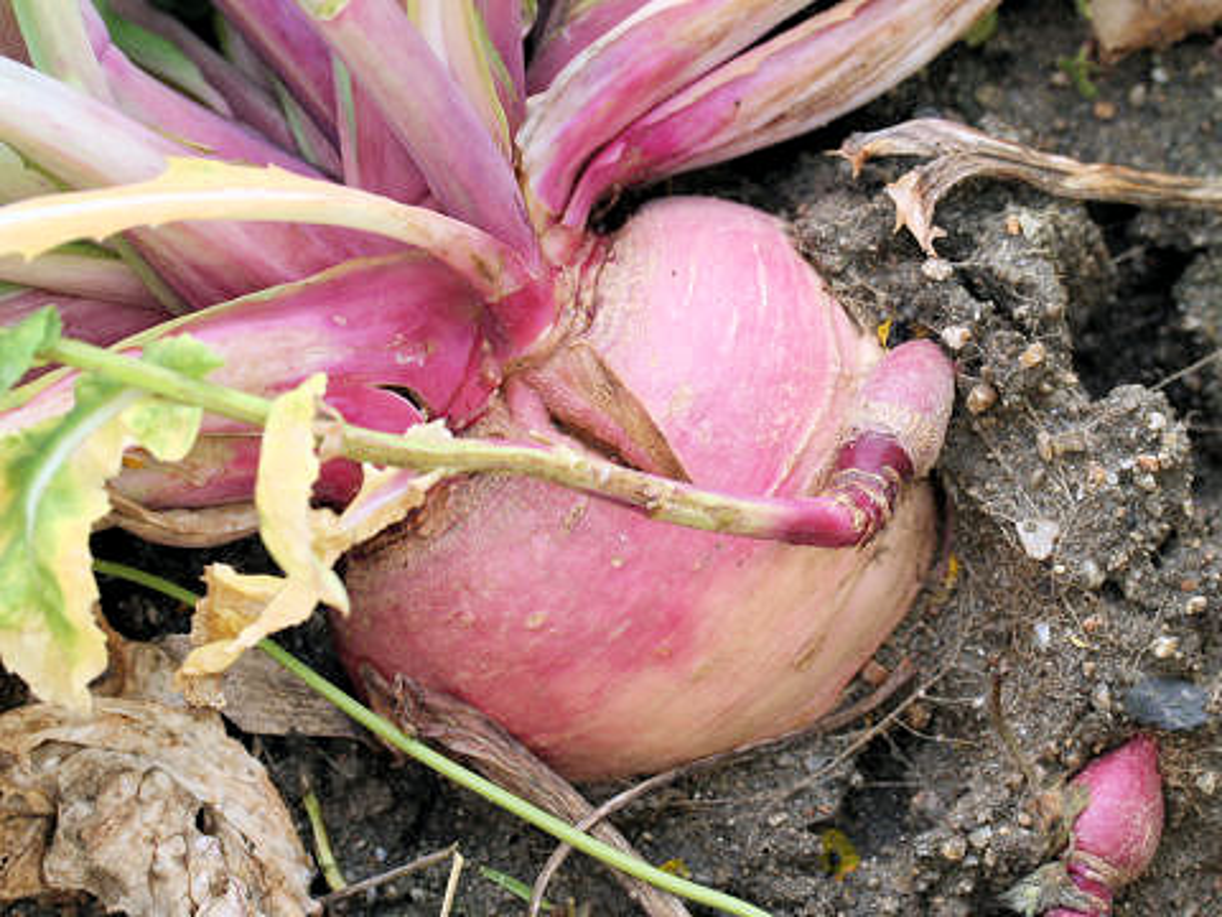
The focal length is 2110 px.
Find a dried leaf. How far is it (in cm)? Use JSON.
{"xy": [238, 689], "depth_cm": 45.9}
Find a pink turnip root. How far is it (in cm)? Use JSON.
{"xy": [647, 587], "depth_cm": 43.0}
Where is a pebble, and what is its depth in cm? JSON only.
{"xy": [1167, 704], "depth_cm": 44.7}
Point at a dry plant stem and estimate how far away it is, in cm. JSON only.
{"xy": [515, 462], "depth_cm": 36.5}
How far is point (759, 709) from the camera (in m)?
0.455
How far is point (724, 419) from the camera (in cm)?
43.6
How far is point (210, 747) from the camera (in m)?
0.447
